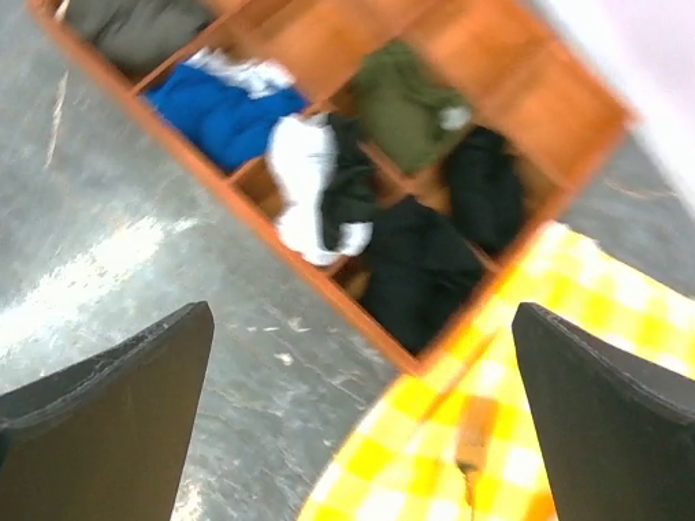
Not the pixel distance, the real one: how far is the spot at (520,81) from the spot at (494,185)?
A) 2.3 inches
B) 0.7 inches
C) 1.2 inches
D) 4.3 inches
D) 4.3 inches
Where along the depth axis is the spot at (639,74), counting from the camera?
A) 34.2 inches
B) 17.4 inches
B) 17.4 inches
Please tell me whether the spot at (494,185) or the spot at (593,488) is farther from the camera.
A) the spot at (494,185)
B) the spot at (593,488)
A) the spot at (494,185)
Is the spot at (520,81) farther from the camera than the spot at (249,108), or is it the other way around?
A) the spot at (249,108)
B) the spot at (520,81)
B) the spot at (520,81)
Estimate the distance from the camera to the spot at (578,230).
A) 16.9 inches
B) 10.0 inches
C) 28.5 inches
A) 16.9 inches
How far off is the spot at (593,488) from the spot at (249,108)?
A) 12.0 inches
B) 18.3 inches
A) 12.0 inches
